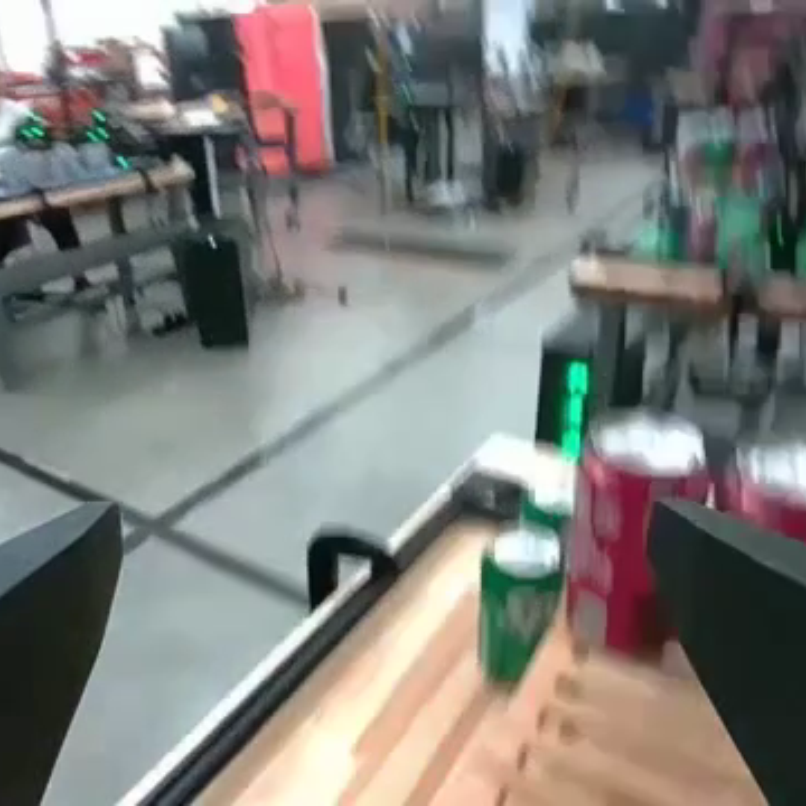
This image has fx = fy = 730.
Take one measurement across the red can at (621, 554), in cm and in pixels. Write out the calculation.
Actual size ≈ 12.9 cm
Endpoints: (596, 641), (663, 414)
Size in pixels = sqrt((663 - 596)^2 + (641 - 414)^2) = 237 px
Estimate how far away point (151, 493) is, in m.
2.52
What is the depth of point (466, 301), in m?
4.17
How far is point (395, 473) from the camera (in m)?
2.55
